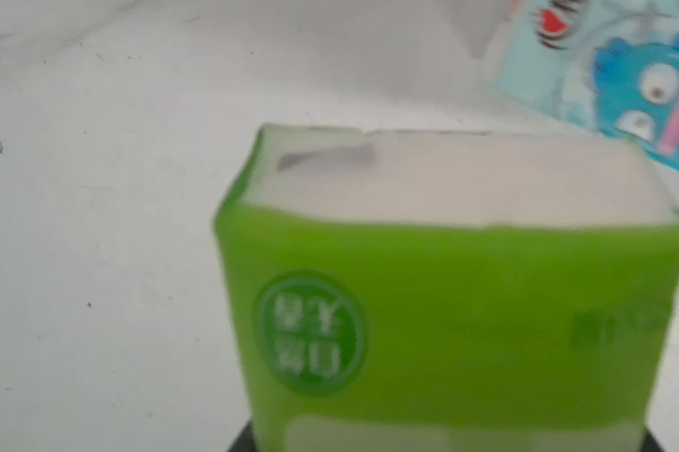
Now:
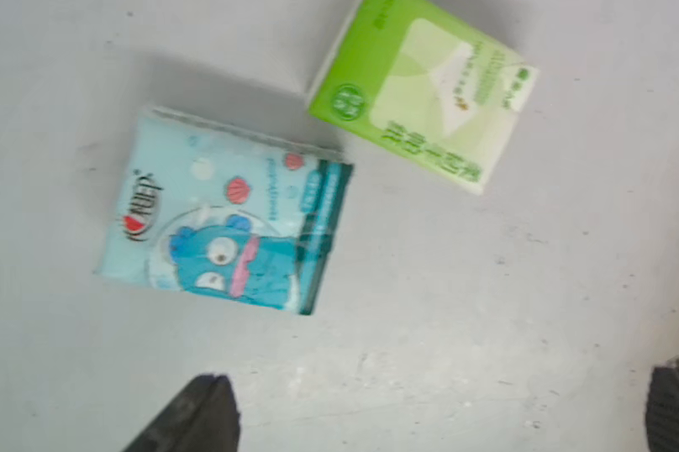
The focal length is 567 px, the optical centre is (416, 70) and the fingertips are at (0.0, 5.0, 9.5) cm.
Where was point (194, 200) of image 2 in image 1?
[637, 0]
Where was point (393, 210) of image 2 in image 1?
out of view
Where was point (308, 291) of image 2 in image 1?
out of view
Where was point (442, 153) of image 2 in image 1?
out of view
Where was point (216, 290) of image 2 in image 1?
[641, 139]
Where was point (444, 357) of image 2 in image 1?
out of view
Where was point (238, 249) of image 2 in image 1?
out of view
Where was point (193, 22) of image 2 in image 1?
out of view
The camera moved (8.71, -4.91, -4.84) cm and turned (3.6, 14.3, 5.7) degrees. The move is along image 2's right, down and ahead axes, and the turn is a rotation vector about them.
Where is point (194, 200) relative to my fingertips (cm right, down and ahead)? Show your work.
Match in image 1: (637, 0)
Lens distortion: small
Without the rotation = (637, 0) rotated by (-3.6, -14.3, -5.7) degrees = (479, 26)
Disparity in x = 479 - 194 = 285 px
Pixels from centre = 479 - 416 = 63 px
Depth = (focal length × move right - pixels from centre × move ahead) / disparity = (567 × 8.71 - 63 × (-4.84)) / 285 = (4938.57 - (-304.92)) / 285 = 5243.49 / 285 = 18.4 cm
Right of the camera ≈ -7.3 cm
Down from the camera ≈ 3.9 cm
Offset = (right, down, depth) - fingertips = (-7.3, 3.9, 18.4) - (0.0, 5.0, 9.5) = (-7.3, -1.1, 8.9) cm
Between the fingers? no
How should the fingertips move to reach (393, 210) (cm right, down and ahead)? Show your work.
Match in image 1: out of view, so can't triangulate
Depth ≈ 23.2 cm
Right of the camera ≈ -1.0 cm
Down from the camera ≈ 5.4 cm
Offset = (right, down, depth) - fingertips = (-1.0, 5.4, 23.2) - (0.0, 5.0, 9.5) = (-1.0, 0.4, 13.7) cm
Between the fingers? no
